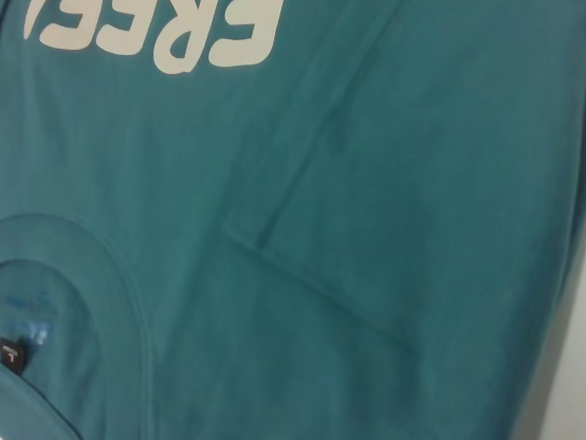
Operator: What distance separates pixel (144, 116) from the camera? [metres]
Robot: I'd estimate 0.311 metres.
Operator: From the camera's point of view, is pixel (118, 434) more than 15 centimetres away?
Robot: Yes.
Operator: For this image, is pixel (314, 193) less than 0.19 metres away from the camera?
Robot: No.
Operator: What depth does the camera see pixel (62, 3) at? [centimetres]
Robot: Pixel (62, 3) sits about 36.1 centimetres away.
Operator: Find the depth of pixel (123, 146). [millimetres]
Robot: About 313 millimetres.
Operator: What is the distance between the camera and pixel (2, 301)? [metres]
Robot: It's about 0.331 metres away.
